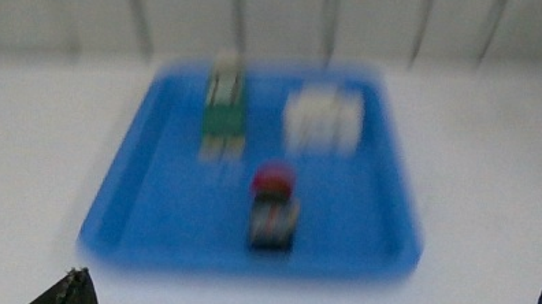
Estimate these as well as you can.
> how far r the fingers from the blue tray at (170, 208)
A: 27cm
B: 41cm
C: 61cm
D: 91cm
B: 41cm
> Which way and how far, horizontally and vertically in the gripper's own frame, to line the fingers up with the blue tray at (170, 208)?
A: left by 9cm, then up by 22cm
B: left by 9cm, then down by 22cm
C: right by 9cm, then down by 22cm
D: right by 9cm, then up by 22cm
B: left by 9cm, then down by 22cm
